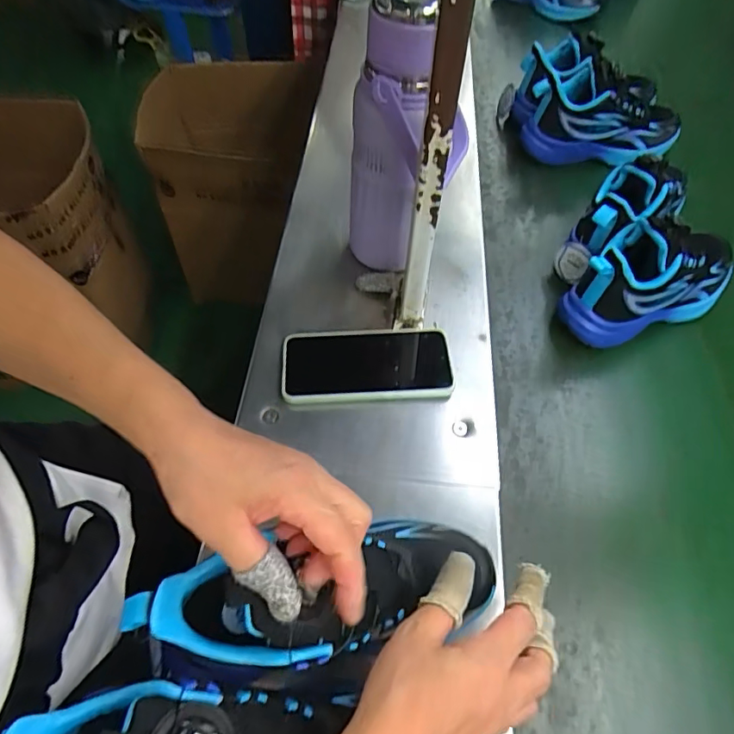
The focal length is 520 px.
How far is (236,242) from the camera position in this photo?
1.176 metres

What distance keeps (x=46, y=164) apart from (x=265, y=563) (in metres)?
1.112

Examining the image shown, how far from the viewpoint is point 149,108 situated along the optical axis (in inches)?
50.05

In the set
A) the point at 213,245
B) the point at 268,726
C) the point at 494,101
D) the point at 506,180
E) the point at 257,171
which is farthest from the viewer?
the point at 213,245

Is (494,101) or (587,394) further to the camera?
(494,101)

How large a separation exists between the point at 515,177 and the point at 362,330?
1.269ft

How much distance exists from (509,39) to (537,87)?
435 millimetres

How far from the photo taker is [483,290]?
1.871 ft

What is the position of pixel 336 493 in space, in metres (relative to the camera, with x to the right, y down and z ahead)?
(-0.017, 0.070, 0.288)

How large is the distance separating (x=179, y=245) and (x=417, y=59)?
102.7 centimetres

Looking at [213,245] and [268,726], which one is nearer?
[268,726]

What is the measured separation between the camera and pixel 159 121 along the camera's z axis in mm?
1283

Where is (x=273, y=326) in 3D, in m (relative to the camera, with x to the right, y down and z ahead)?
(-0.101, -0.044, 0.558)

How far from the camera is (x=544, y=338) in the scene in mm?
578

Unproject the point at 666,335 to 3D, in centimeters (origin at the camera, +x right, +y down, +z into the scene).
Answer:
(33.2, -3.5, 57.3)

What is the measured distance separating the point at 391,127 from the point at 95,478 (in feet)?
1.273

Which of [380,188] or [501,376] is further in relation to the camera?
[501,376]

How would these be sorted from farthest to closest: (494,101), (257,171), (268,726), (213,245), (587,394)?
(213,245) → (257,171) → (494,101) → (587,394) → (268,726)

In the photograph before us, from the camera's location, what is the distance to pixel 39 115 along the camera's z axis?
3.335 ft

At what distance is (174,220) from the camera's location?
1.201 meters

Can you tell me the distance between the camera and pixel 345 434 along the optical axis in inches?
18.51

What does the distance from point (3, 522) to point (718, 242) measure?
71.3 centimetres

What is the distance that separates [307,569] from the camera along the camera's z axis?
11.33 inches
